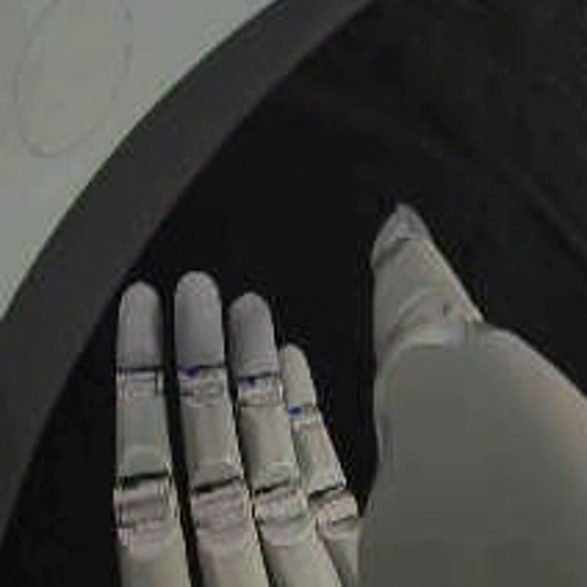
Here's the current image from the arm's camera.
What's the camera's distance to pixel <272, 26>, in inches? 11.7 in.
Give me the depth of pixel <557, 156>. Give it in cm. 95.4 cm.
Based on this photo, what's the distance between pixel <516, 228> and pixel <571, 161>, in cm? 42.2 cm.
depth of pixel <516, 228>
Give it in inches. 31.9 in.
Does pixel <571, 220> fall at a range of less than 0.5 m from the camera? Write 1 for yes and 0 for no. 0
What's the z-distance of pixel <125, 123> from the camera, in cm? 20.8 cm.
